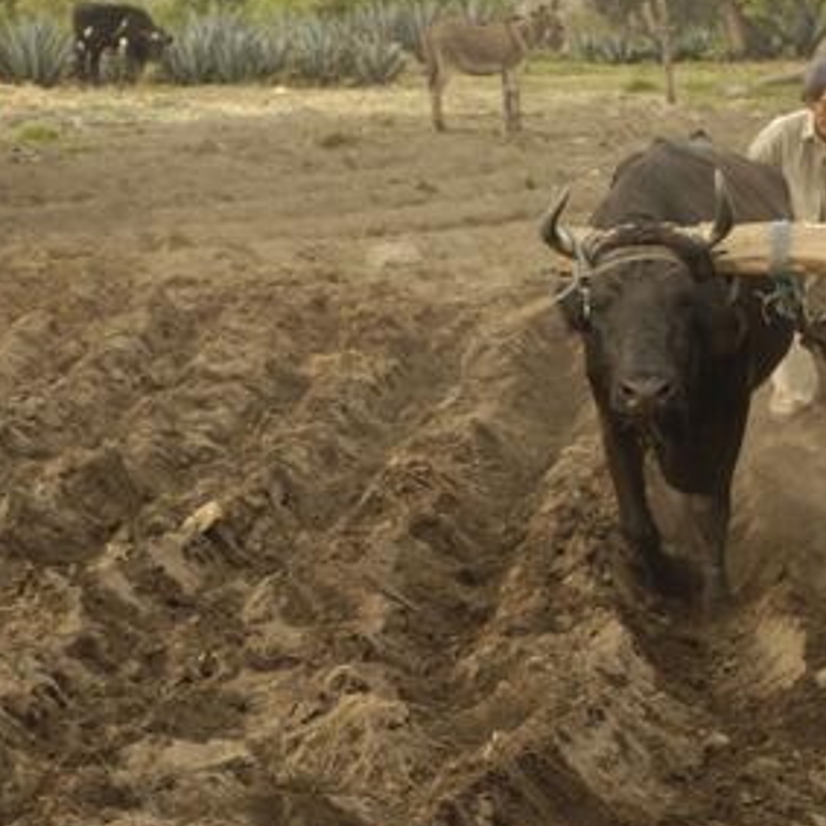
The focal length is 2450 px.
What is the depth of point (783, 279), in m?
8.289
